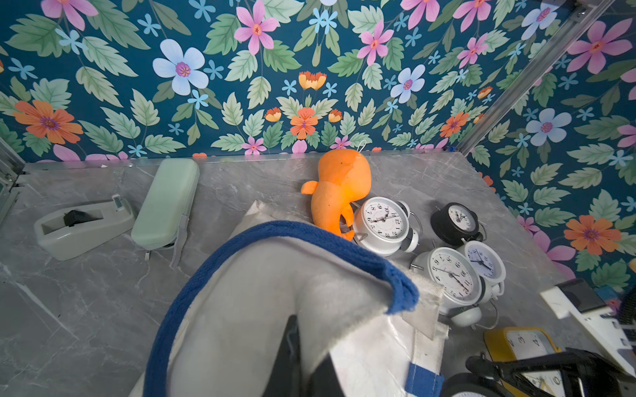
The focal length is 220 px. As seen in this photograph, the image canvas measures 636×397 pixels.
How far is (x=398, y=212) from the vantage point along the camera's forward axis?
47.3 centimetres

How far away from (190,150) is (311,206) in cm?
31.3

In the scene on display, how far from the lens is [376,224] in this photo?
451mm

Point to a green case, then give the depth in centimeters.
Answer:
(165, 202), 39.3 centimeters

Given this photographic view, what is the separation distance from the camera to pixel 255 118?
504mm

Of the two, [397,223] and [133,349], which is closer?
[133,349]

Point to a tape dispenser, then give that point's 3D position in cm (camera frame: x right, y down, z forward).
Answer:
[79, 223], at (-36.1, 3.4, 34.9)

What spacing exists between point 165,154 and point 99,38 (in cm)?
22.2

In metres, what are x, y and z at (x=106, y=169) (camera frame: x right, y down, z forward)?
(-0.418, -0.059, 0.459)

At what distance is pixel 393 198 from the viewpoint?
0.570 meters

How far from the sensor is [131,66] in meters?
0.375

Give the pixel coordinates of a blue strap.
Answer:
(309, 234)

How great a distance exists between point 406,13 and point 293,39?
219 millimetres

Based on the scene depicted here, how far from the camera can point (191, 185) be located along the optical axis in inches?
16.79

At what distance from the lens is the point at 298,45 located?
0.415 metres

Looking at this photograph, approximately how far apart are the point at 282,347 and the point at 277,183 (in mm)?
461

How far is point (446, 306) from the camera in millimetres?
401

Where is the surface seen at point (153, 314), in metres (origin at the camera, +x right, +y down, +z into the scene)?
(-0.233, 0.162, 0.334)

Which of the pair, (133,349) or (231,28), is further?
(231,28)

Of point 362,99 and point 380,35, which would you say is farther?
point 362,99
